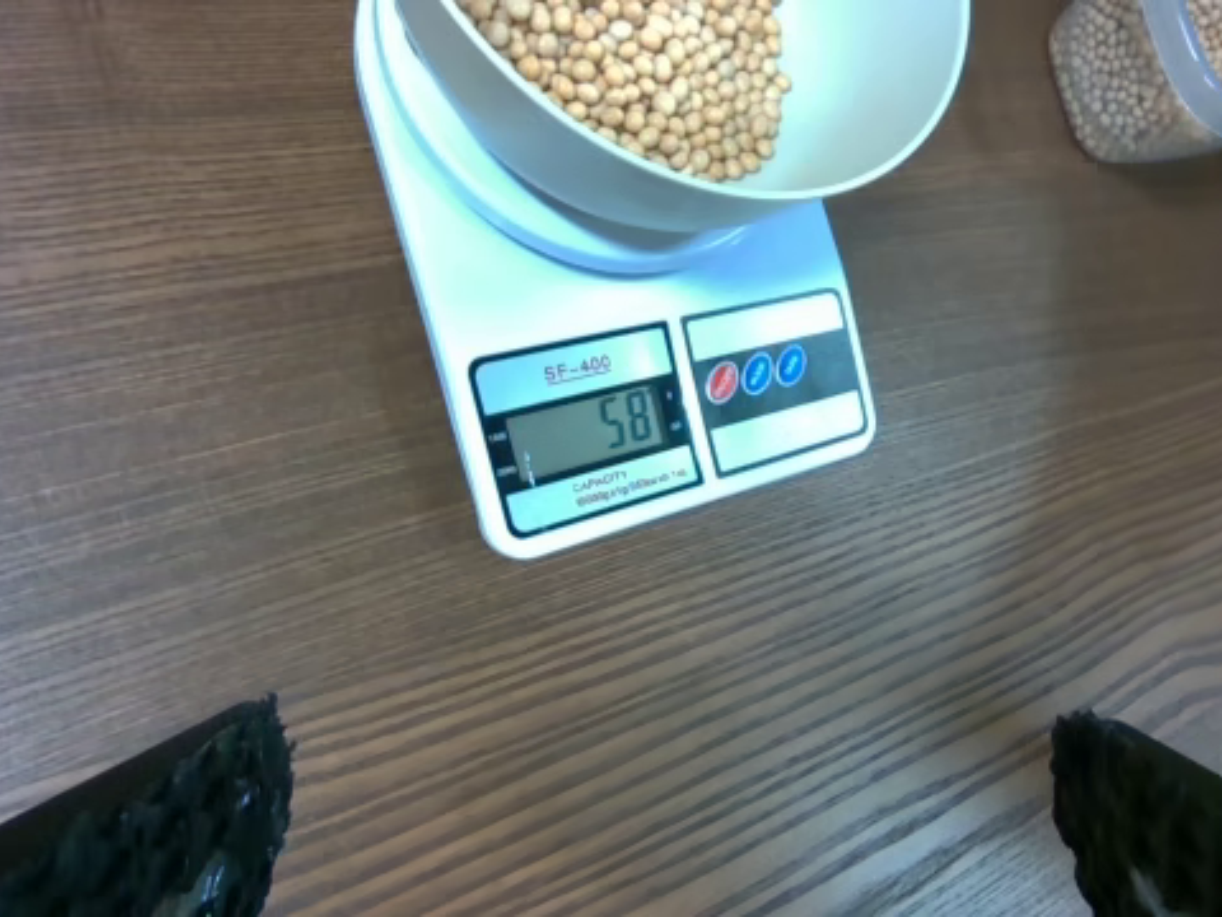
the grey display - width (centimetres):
2.0
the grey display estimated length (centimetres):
4.9
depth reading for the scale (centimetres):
27.0
